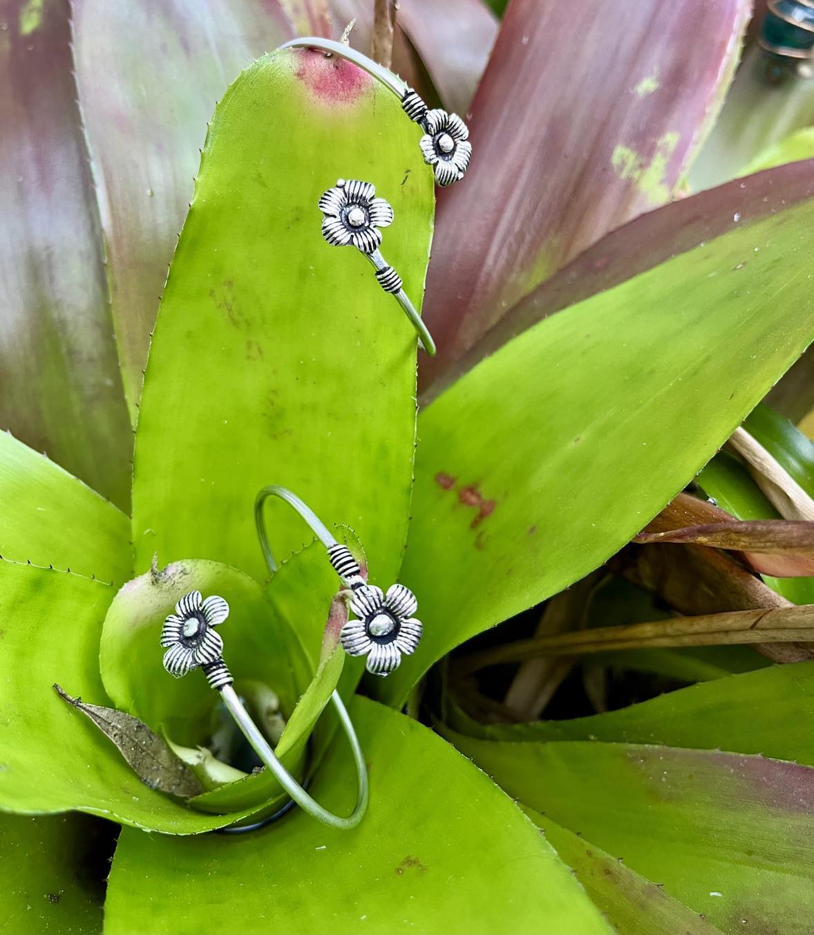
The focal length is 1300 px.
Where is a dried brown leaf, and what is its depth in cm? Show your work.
Location: (141, 748)
Edges: (55, 684), (199, 793)
Apparent span = sqrt((199 - 55)^2 + (793 - 684)^2) = 181 px
True span: about 3.3 cm
Distance = focal length * true span / apparent span = 1300 * 3.3 / 181 = 23.7 cm
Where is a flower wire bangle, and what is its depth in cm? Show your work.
Location: (207, 656)
Edges: (172, 613), (357, 823)
Apparent span = sqrt((357 - 172)^2 + (823 - 613)^2) = 280 px
True span: about 4.6 cm
Distance = focal length * true span / apparent span = 1300 * 4.6 / 280 = 21.4 cm
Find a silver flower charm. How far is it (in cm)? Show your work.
Location: (382, 626)
Edges: (374, 674), (394, 584)
Apparent span = sqrt((394 - 374)^2 + (674 - 584)^2) = 92 px
True span: about 1.4 cm
Distance = focal length * true span / apparent span = 1300 * 1.4 / 92 = 19.8 cm
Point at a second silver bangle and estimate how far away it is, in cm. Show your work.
Location: (365, 236)
Edges: (336, 184), (432, 355)
Apparent span = sqrt((432 - 336)^2 + (355 - 184)^2) = 196 px
True span: about 3.4 cm
Distance = focal length * true span / apparent span = 1300 * 3.4 / 196 = 22.6 cm
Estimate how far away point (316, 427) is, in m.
0.257
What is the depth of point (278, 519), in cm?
26.4
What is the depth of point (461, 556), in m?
0.254
